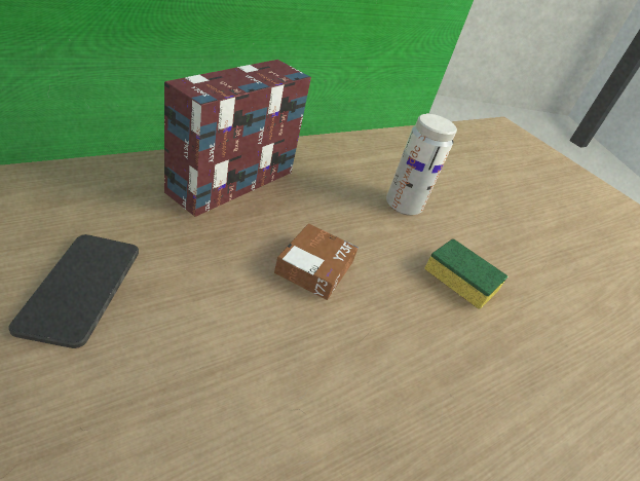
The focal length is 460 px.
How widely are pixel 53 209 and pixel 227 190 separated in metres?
0.212

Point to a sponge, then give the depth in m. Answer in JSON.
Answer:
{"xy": [465, 272], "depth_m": 0.593}

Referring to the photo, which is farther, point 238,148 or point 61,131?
point 61,131

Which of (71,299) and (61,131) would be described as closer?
(71,299)

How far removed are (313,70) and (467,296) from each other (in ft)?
2.231

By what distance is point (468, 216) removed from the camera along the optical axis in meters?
0.757

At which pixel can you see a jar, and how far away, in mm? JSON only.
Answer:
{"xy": [420, 163], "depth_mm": 656}

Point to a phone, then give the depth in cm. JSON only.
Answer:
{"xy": [75, 293], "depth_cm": 46.6}

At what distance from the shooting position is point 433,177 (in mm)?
672

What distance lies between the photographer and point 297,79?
619 millimetres

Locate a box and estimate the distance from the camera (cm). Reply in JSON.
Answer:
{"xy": [231, 132], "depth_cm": 57.0}

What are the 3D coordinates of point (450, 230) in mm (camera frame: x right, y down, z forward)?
(202, -15, 714)

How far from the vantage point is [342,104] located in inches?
45.78

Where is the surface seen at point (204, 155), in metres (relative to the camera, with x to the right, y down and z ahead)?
(-0.139, -0.102, 0.556)

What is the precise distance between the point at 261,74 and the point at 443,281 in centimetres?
36.4

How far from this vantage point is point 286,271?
55.0cm

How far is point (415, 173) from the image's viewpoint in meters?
0.666

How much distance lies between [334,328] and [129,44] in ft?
2.097

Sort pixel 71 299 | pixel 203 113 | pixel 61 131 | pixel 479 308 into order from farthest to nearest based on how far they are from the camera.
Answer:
pixel 61 131 → pixel 479 308 → pixel 203 113 → pixel 71 299

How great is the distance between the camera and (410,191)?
27.00 inches

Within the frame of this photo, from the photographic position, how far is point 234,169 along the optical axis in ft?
2.022
